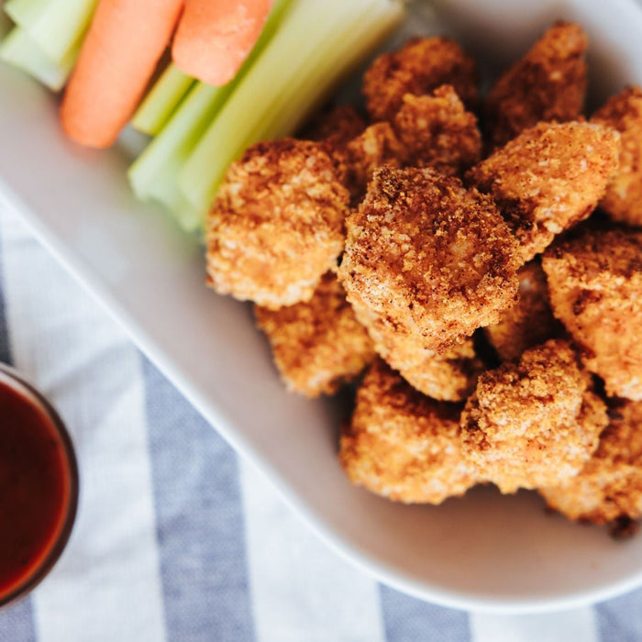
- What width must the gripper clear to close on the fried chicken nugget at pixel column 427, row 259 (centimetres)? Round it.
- 4 cm
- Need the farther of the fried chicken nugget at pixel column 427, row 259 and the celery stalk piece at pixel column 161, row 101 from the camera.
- The celery stalk piece
